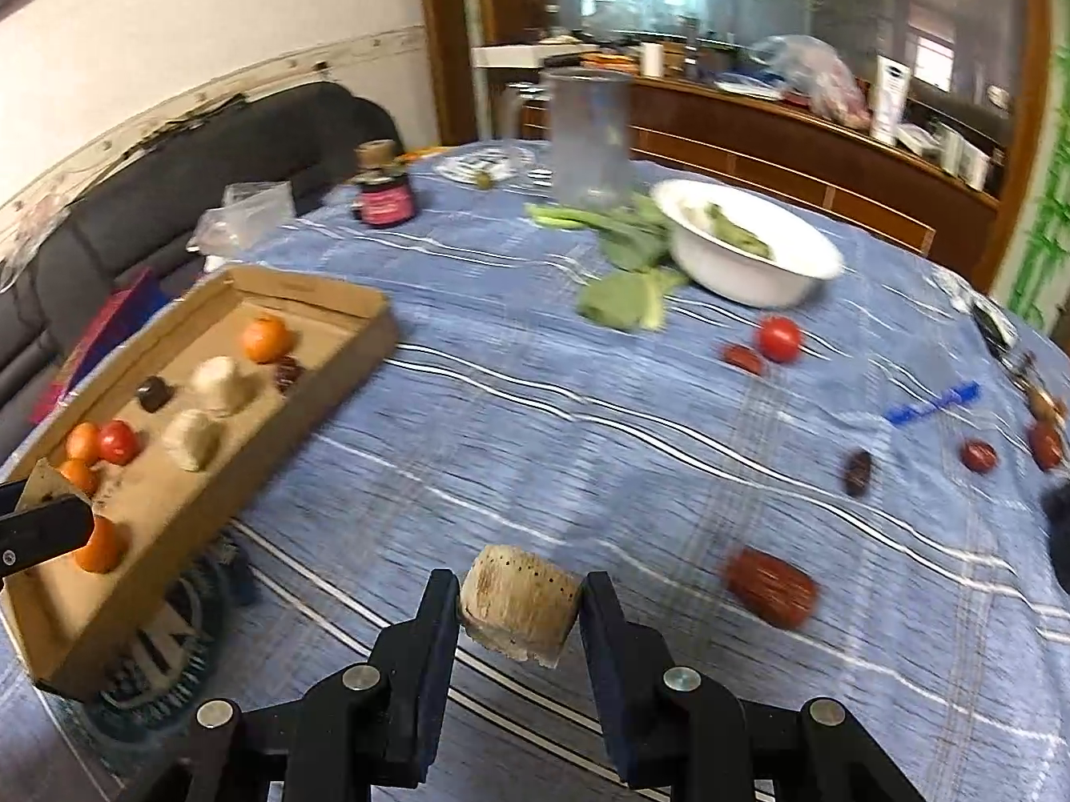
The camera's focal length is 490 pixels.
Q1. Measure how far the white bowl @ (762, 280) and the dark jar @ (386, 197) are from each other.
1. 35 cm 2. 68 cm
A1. 1

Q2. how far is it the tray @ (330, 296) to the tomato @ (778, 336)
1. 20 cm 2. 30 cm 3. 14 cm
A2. 2

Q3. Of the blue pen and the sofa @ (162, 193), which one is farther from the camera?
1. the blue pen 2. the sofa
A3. 2

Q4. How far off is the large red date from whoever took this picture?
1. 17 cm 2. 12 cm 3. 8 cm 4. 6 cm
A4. 1

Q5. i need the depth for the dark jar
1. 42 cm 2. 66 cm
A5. 1

